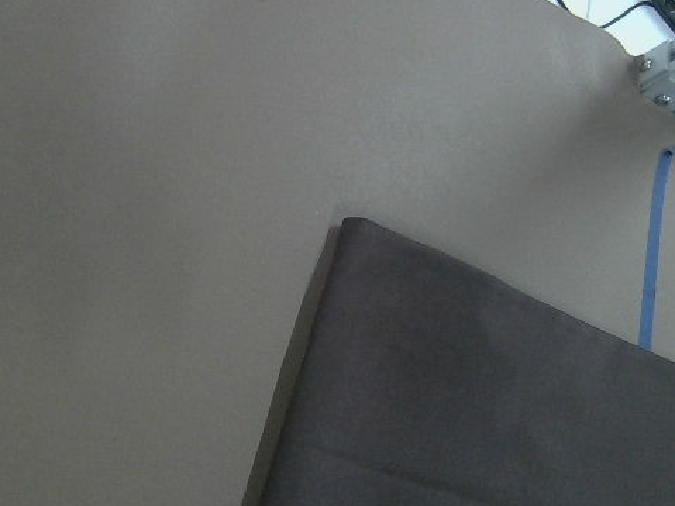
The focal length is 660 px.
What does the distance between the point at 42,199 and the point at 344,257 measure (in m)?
0.133

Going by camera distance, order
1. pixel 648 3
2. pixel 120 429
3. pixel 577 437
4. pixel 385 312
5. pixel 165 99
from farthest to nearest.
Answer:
1. pixel 648 3
2. pixel 577 437
3. pixel 385 312
4. pixel 165 99
5. pixel 120 429

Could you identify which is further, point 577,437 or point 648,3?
point 648,3

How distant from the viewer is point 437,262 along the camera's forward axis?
33.4cm

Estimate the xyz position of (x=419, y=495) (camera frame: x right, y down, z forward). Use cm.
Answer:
(3.7, 11.0, 29.8)

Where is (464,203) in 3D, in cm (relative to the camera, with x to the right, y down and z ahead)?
(6.8, -2.7, 35.3)

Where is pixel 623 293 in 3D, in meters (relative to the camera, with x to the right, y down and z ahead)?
(0.169, 0.024, 0.390)

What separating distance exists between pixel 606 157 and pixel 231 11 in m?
0.246

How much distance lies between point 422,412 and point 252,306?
0.312 feet

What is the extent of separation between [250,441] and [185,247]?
0.086 metres

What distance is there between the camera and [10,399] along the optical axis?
237 millimetres

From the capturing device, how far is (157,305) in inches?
10.57

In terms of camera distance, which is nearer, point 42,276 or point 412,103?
point 42,276

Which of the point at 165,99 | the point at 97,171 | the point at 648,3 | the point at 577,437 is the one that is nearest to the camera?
the point at 97,171

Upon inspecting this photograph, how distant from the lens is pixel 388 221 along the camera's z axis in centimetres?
33.0

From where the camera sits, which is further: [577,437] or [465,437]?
[577,437]

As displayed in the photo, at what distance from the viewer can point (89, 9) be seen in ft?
0.943

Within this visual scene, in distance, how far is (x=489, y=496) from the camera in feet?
1.031

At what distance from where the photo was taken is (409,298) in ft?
1.055

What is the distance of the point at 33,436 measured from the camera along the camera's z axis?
237 mm

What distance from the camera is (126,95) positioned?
0.285 meters

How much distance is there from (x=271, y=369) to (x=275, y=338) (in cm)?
1.4

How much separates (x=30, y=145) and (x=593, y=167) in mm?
316
